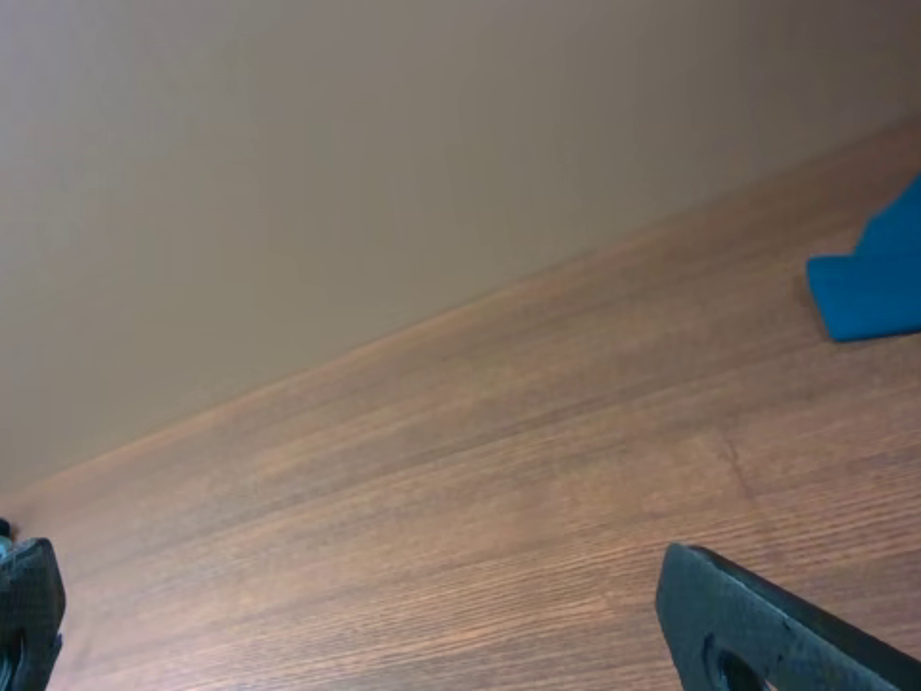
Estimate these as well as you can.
[request] Side offset from my fingertips to the cloth @ (910, 285)?
[a] right 295 mm [b] left 295 mm
[reply] [a]
[request] Still short of the cloth @ (910, 285) after the jaws advance 110 mm straight ahead?
[a] No [b] Yes
[reply] [b]
